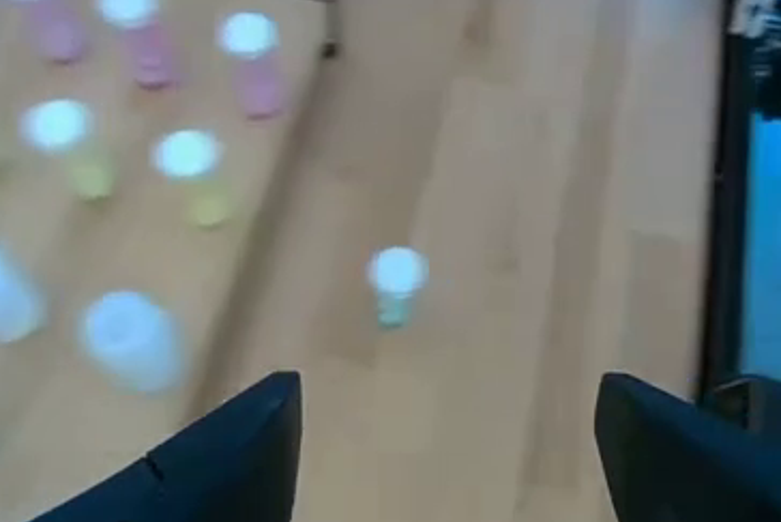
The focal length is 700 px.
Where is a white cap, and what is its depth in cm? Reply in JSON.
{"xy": [245, 31], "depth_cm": 36.9}
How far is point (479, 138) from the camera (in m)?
0.48
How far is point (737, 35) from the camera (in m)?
0.53
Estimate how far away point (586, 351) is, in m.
0.43
